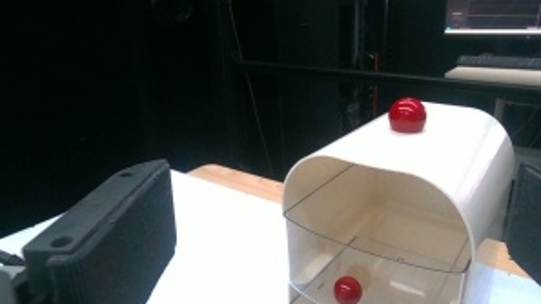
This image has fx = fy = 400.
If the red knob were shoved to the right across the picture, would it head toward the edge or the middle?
the edge
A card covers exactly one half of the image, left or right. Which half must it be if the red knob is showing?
left
